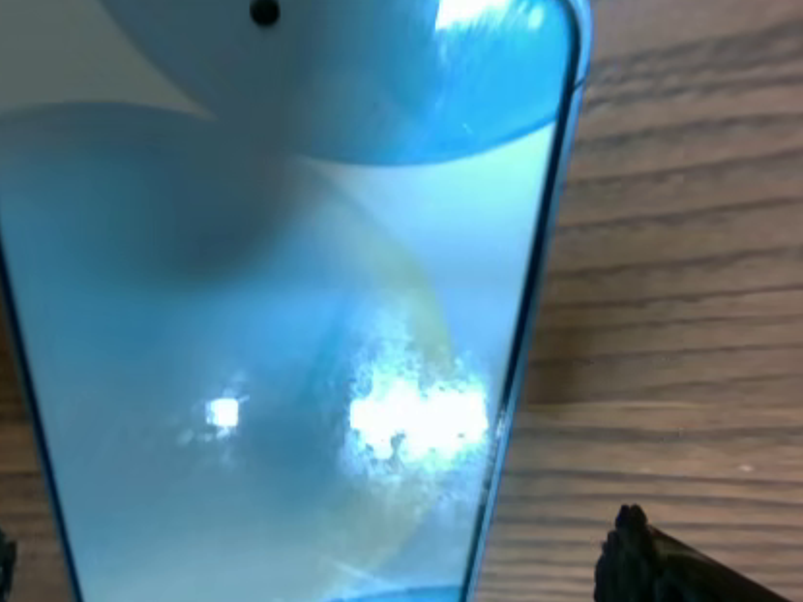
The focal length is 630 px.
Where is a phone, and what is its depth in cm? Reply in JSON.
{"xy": [269, 146], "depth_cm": 7.8}
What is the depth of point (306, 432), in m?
0.10
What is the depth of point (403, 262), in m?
0.09
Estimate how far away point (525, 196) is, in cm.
8.1
